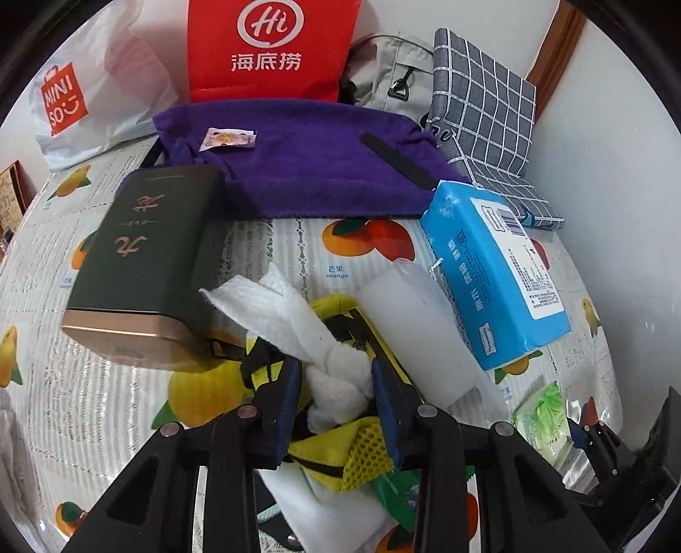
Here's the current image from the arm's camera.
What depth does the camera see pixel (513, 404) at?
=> The depth is 6.6in.
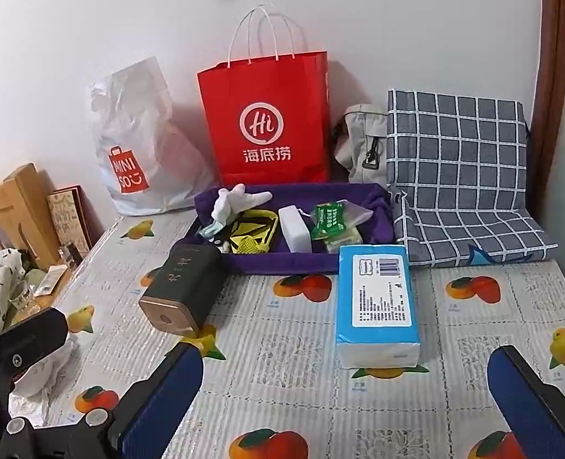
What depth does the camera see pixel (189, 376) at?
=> The depth is 4.0in.
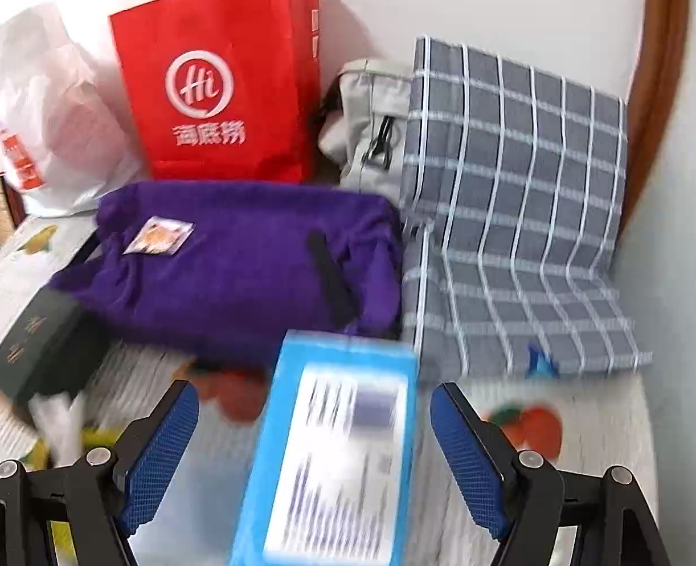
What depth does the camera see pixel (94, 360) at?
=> The depth is 9.7in.
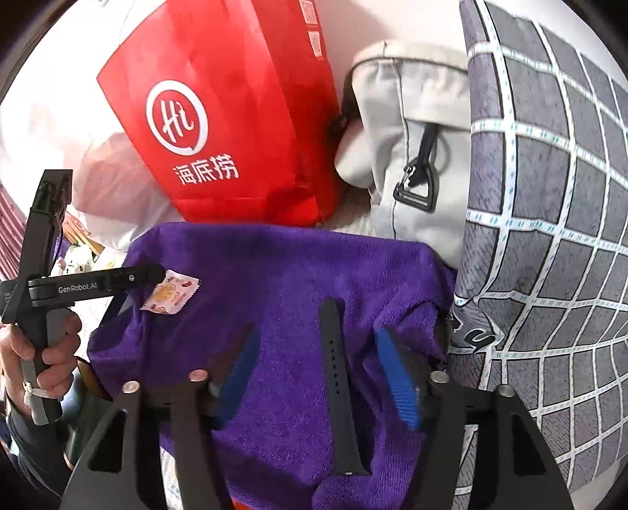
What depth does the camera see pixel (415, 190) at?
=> The depth is 6.3in.
